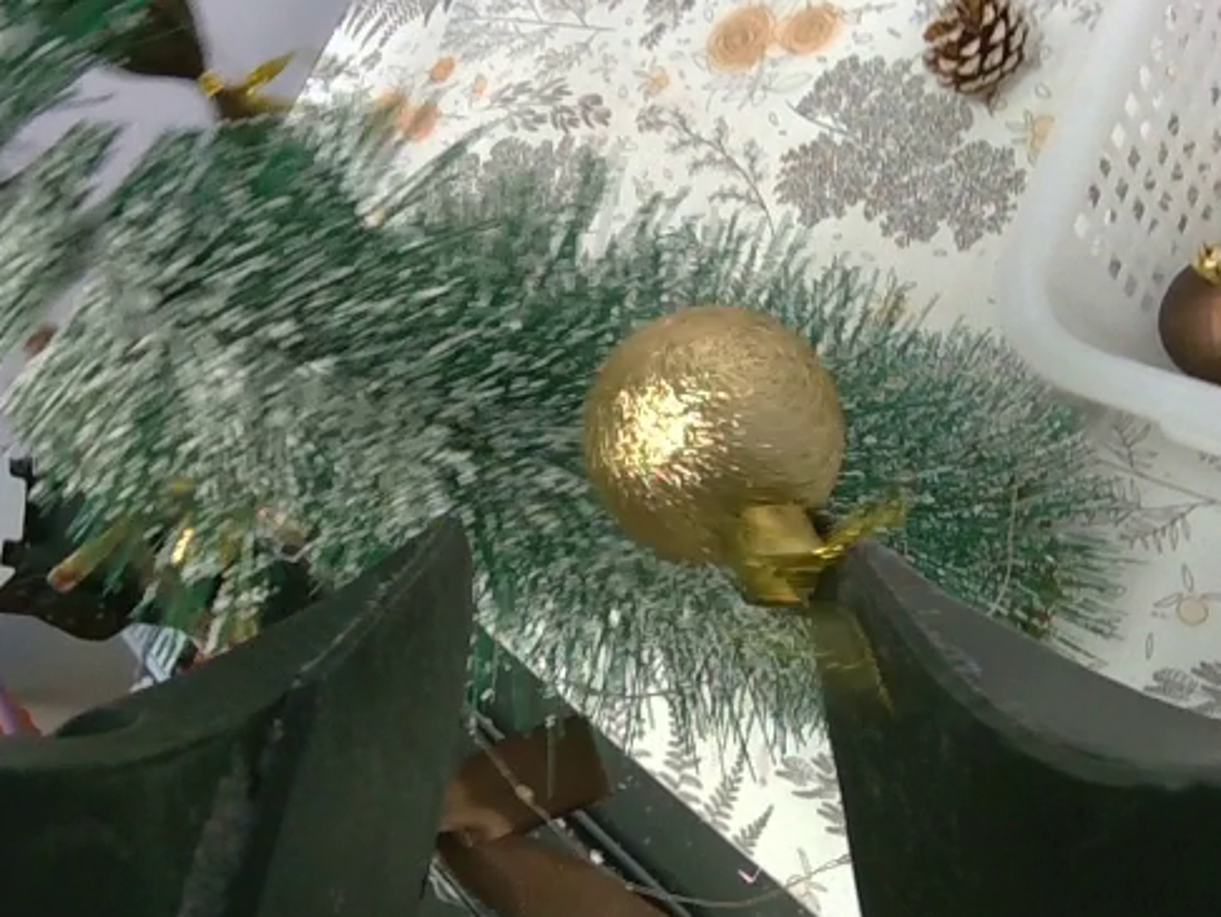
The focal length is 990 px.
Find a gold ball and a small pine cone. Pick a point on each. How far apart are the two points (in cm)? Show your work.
Gold ball: pixel (712, 408), depth ≈ 14.9 cm
Small pine cone: pixel (978, 41), depth ≈ 40.5 cm
Offset in the image plane ≈ 20.0 cm
Depth offset = 40.5 - 14.9 = 25.6 cm
Straight-line distance = √(offset in the image plane² + depth offset²) = √(20.0² + 25.6²) = 32.5 cm
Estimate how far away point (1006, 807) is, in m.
0.068
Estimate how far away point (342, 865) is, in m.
0.088
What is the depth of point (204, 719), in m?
0.075
